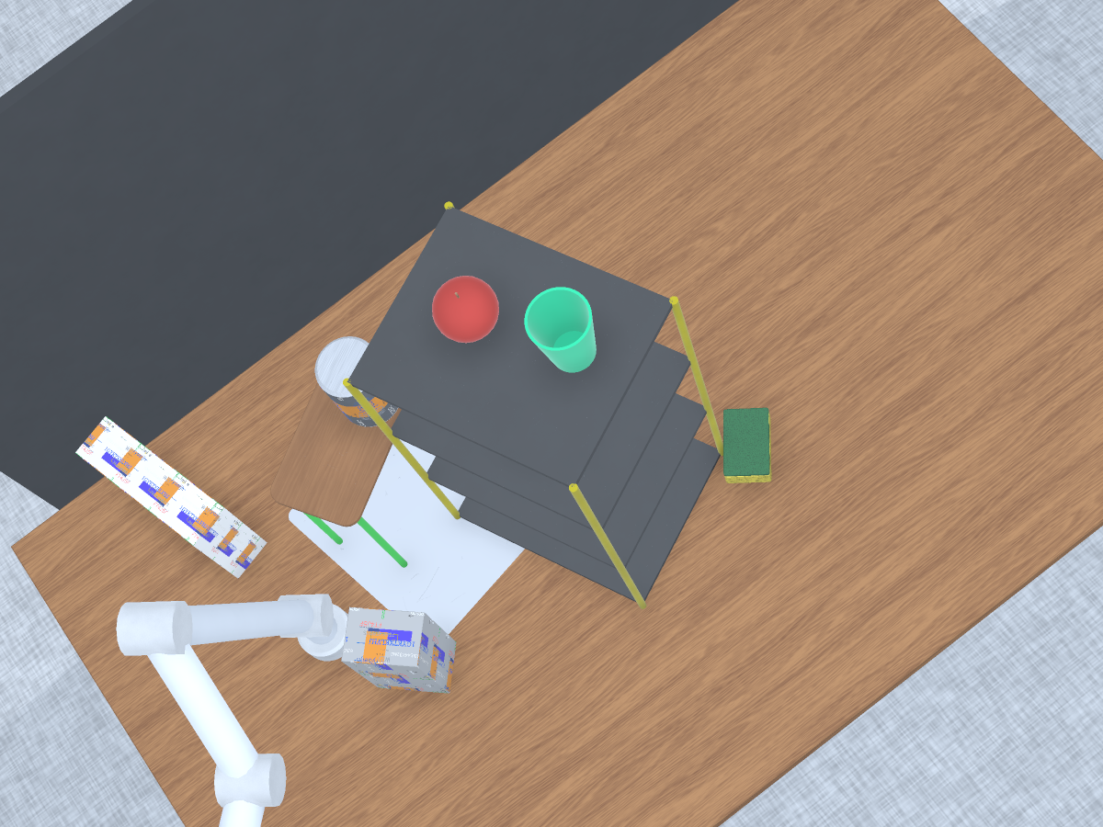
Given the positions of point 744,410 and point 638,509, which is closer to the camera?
point 638,509

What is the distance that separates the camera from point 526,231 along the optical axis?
2484 millimetres

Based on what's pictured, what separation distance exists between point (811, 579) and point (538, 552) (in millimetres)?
343

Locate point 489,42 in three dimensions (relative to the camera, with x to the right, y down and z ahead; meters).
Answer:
(-0.091, -0.545, 2.700)

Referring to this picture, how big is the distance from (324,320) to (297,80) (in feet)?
1.073

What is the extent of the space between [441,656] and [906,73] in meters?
0.990

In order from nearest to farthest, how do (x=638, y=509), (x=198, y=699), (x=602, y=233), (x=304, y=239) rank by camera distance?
1. (x=198, y=699)
2. (x=638, y=509)
3. (x=602, y=233)
4. (x=304, y=239)

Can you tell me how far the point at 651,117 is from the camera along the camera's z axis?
2507mm

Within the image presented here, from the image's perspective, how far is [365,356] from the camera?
75.36 inches

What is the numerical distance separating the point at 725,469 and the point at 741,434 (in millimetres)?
49

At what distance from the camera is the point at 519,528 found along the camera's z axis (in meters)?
2.334

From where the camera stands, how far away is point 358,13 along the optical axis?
8.075 ft

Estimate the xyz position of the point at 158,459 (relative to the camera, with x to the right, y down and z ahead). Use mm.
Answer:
(-489, 58, 2289)

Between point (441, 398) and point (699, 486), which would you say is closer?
point (441, 398)

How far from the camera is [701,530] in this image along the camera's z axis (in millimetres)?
2297

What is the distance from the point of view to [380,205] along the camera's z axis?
9.375 ft

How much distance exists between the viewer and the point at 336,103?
2585 millimetres
